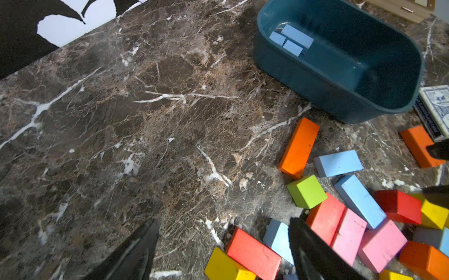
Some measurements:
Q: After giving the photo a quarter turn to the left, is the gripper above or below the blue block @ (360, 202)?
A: below
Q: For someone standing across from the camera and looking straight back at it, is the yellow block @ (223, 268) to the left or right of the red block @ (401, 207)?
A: right
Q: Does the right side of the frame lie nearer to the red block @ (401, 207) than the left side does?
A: yes
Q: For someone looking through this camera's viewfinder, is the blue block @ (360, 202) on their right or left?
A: right
